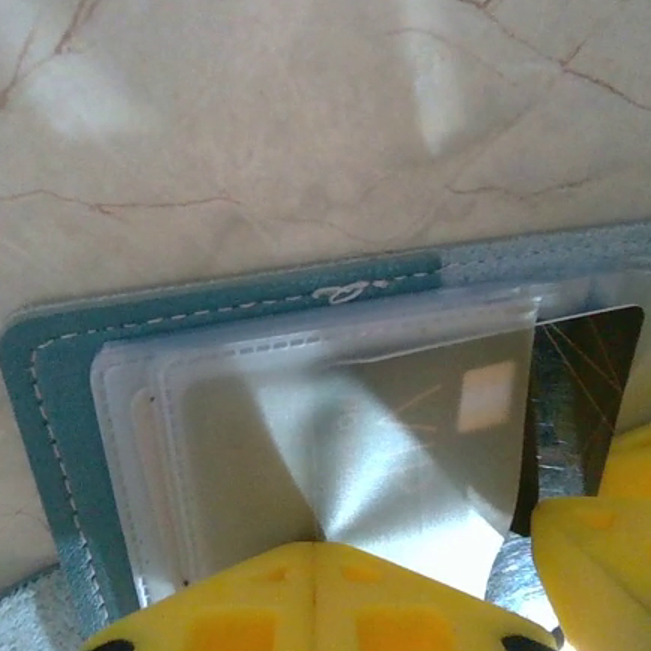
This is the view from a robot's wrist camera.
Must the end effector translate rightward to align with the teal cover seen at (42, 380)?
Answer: no
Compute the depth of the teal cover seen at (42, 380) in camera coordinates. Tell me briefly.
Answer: 0.07 m.
